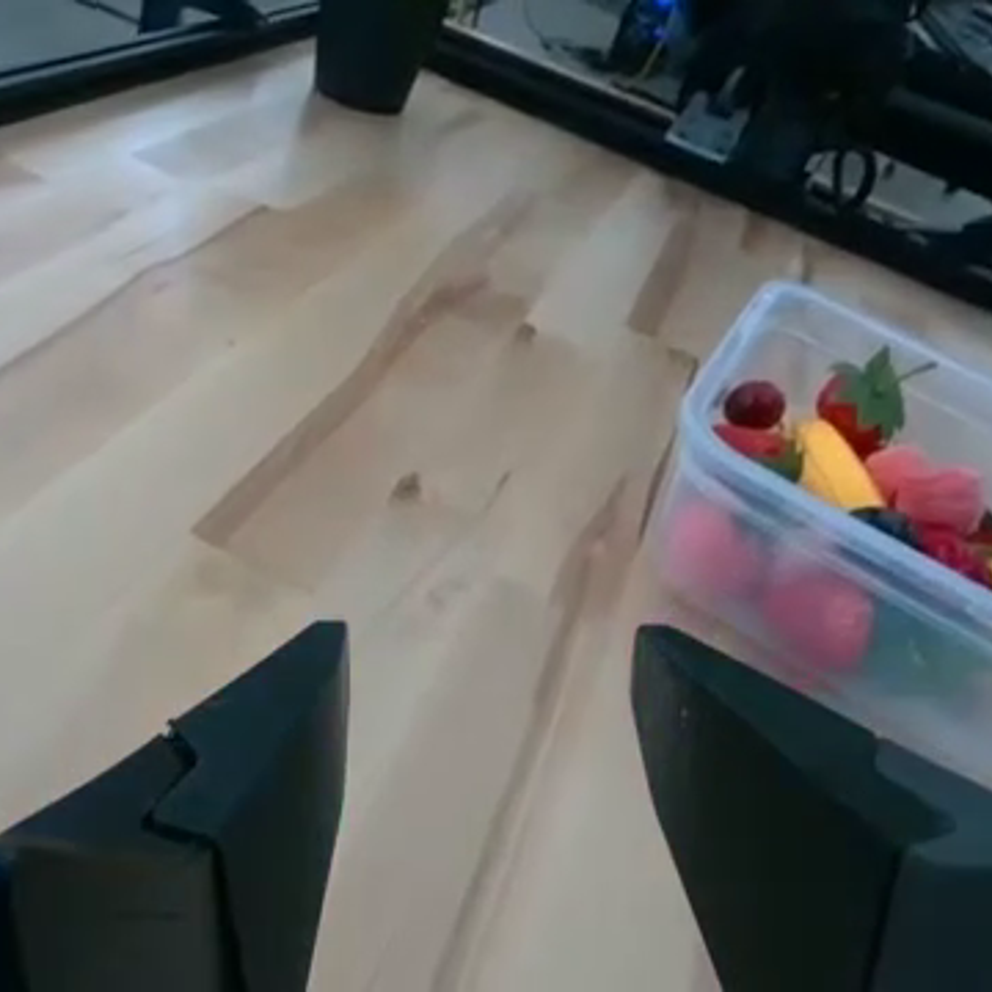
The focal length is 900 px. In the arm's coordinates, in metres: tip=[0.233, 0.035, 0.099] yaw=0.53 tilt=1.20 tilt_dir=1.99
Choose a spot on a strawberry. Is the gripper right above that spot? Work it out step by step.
Strawberry: at (819, 591)
Going straight down, the gripper lands at: (329, 984)
Error right in the image: about 0.134 m
Error up in the image: about 0.110 m
Image right, in the arm's axes = (cos(yaw), sin(yaw)) = (cos(0.53), sin(0.53)) = (0.863, 0.506)
Image up, in the arm's axes = (-sin(yaw), cos(yaw)) = (-0.506, 0.863)
Move = error right * image right + error up * image up = 0.134 * (0.863, 0.506) + 0.110 * (-0.506, 0.863) = (0.060, 0.163) m
Target = tip + move = (0.233, 0.035) + (0.060, 0.163) = (0.293, 0.198) m
Distance to move = sqrt(0.060^2 + 0.163^2) = 0.174 m
Lined up (within 0.02 m)? 0.174 >= 0.02, so no
